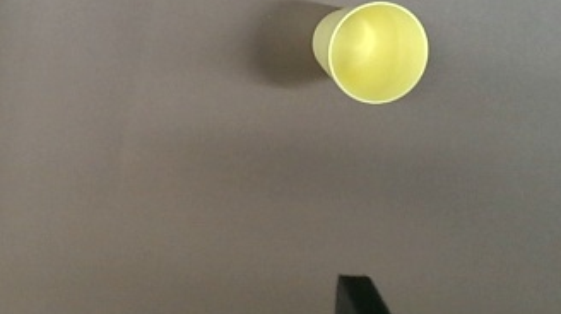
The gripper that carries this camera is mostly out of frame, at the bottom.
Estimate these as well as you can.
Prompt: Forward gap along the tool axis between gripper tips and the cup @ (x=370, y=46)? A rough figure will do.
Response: Roughly 16in ahead of the tips.

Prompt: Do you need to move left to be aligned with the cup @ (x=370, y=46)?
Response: No.

